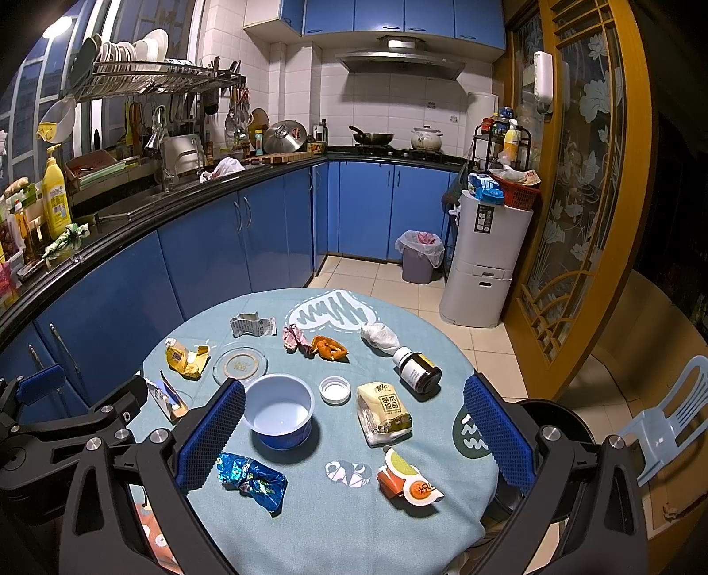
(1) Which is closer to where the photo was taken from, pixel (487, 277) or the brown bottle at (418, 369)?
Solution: the brown bottle at (418, 369)
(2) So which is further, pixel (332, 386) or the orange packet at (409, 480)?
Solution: pixel (332, 386)
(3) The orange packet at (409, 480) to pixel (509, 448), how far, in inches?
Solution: 7.7 in
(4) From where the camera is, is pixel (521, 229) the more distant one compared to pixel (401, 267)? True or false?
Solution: false
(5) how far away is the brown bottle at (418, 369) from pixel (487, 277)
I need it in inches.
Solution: 43.4 in
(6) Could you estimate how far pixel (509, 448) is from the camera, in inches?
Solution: 2.7 in
